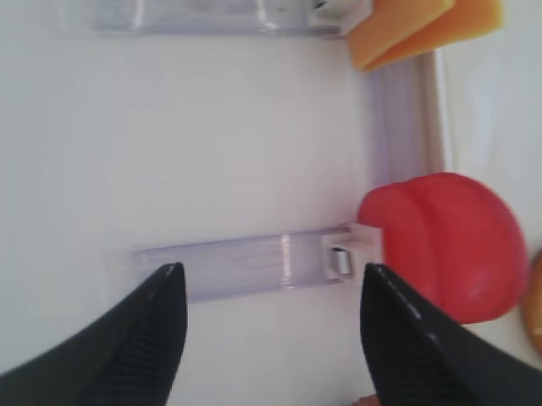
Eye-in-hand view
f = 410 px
Toward the red tomato slices at (448, 245) in the image: is the cheese at (424, 21) moved up or down?
Answer:
down
Are my jaws positioned on the right of the cheese at (424, 21)?
Answer:
nope
As seen from the wrist camera, should the red tomato slices at (448, 245) be pushed left or right so that it lines up with the gripper?
Answer:
left
Is 20 centimeters forward too far, in the sense that the gripper's fingertips would go past the cheese at (424, 21)?
Answer:
yep
